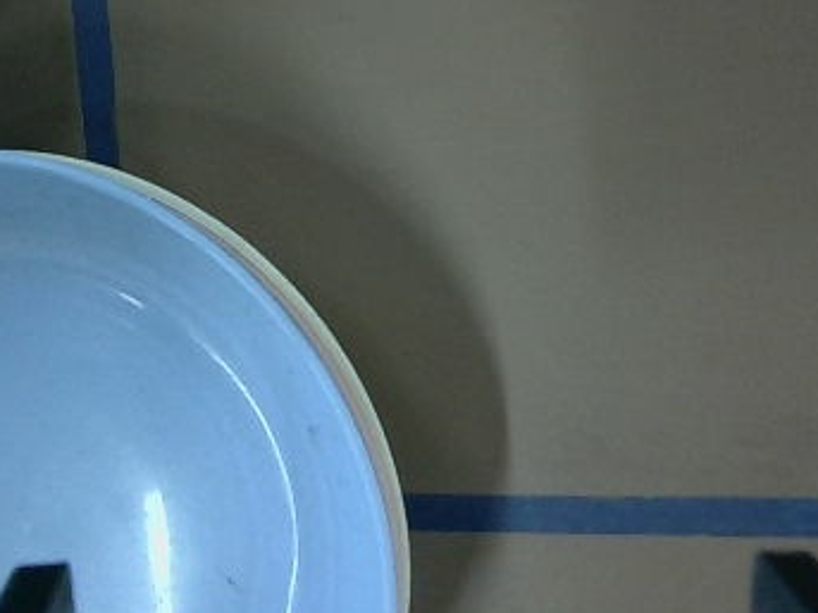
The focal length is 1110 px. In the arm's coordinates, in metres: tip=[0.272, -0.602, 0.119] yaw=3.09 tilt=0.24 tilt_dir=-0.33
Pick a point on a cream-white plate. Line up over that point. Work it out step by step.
Cream-white plate: at (313, 325)
Spot straight below the gripper: (483, 388)
Gap right in the image ~ -0.038 m
Gap up in the image ~ 0.019 m
Image right, in the arm's axes = (cos(yaw), sin(yaw)) = (cos(3.09), sin(3.09)) = (-0.999, 0.052)
Image up, in the arm's axes = (-sin(yaw), cos(yaw)) = (-0.052, -0.999)
Move = gap right * image right + gap up * image up = -0.038 * (-0.999, 0.052) + 0.019 * (-0.052, -0.999) = (0.037, -0.021) m
New position = tip + move = (0.272, -0.602) + (0.037, -0.021) = (0.309, -0.623) m
Distance to move = sqrt(0.037**2 + (-0.021)**2) = 0.043 m
Lined up already (within 0.02 m)? 0.043 >= 0.02, so no
